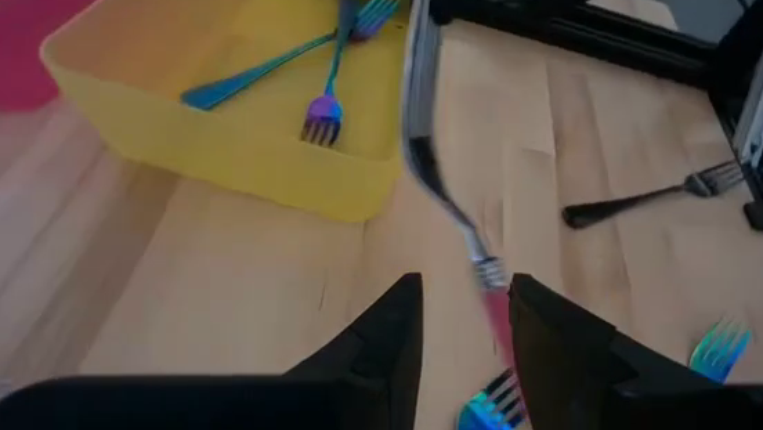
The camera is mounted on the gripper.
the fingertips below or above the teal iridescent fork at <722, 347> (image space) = above
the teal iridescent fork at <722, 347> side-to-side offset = 0.17 m to the right
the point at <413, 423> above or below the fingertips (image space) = below
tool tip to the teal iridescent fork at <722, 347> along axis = 0.14 m
